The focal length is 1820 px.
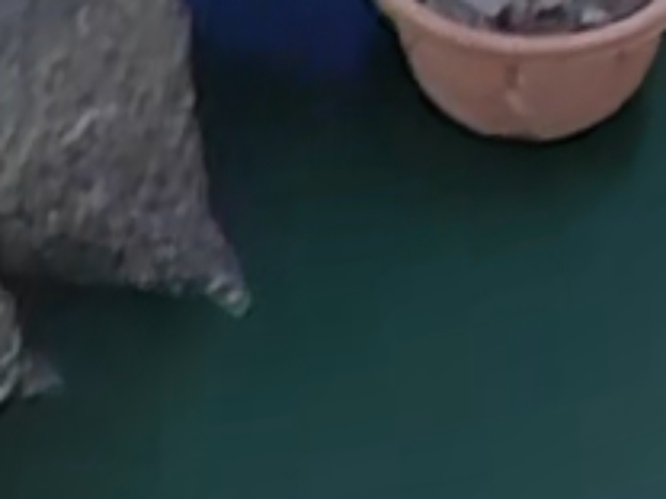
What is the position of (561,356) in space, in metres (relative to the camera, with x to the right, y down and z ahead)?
(0.106, 0.050, 0.844)

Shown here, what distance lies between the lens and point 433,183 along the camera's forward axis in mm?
853

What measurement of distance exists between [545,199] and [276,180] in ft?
0.430

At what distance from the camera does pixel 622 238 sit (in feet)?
2.846

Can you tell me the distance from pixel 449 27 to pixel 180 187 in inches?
5.63

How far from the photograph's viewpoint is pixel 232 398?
813mm

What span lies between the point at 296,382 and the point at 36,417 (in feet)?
0.385

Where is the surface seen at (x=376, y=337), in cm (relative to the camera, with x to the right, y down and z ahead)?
(2.0, 4.0, 83.4)

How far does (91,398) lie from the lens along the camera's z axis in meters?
0.794

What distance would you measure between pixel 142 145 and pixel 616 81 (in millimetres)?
220

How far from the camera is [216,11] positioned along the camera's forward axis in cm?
83.9

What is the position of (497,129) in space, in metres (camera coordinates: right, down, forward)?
(0.078, -0.057, 0.862)

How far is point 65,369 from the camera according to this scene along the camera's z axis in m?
0.791

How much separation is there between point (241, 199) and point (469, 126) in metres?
0.119

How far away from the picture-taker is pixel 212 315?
814 mm

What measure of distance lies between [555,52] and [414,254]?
0.116 meters

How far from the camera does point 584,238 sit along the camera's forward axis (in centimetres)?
86.3

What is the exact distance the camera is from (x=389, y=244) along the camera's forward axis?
84.1 centimetres
